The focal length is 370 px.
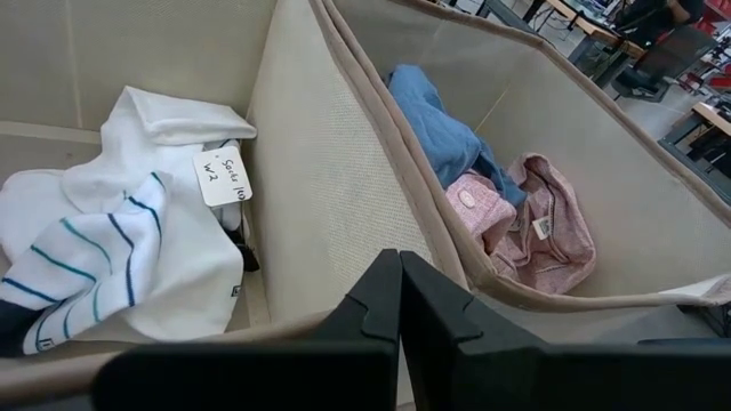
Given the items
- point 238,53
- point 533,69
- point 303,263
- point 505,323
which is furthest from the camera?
point 533,69

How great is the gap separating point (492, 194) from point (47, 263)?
0.312 m

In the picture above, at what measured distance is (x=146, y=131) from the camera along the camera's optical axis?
11.51 inches

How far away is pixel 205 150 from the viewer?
315 mm

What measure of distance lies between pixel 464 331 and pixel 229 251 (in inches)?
9.51

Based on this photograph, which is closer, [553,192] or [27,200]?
[27,200]

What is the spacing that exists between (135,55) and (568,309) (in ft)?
1.164

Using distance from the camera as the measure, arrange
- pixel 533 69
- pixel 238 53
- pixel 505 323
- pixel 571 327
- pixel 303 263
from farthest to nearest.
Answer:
pixel 533 69 → pixel 238 53 → pixel 303 263 → pixel 571 327 → pixel 505 323

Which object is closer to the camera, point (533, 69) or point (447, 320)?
point (447, 320)

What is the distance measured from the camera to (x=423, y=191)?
0.149 meters

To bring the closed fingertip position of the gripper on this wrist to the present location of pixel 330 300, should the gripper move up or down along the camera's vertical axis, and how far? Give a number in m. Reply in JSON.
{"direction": "down", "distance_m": 0.033}

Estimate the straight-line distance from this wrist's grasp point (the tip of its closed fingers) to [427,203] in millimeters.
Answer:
43

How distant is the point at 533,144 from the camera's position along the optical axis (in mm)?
434

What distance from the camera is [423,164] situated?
15.7cm

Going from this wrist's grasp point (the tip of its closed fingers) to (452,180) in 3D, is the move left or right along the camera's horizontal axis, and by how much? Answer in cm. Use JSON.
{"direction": "right", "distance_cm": 6.1}

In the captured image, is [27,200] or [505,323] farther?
[27,200]

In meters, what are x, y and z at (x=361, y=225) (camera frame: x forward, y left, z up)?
(0.180, 0.002, -0.009)

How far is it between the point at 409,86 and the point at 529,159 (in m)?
0.171

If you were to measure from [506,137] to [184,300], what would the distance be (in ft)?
1.327

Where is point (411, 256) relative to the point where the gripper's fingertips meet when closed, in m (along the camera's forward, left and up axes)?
(-0.012, -0.002, 0.005)

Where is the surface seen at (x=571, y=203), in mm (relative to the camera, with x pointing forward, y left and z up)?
(368, -207, 3)

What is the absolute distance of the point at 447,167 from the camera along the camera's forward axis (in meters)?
0.301

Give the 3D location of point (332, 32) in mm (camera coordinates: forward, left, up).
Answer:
(221, 20, 104)

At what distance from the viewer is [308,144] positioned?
0.237 m

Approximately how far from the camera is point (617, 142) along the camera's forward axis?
353 millimetres

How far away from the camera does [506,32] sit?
1.382 ft

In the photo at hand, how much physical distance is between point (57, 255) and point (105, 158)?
107 mm
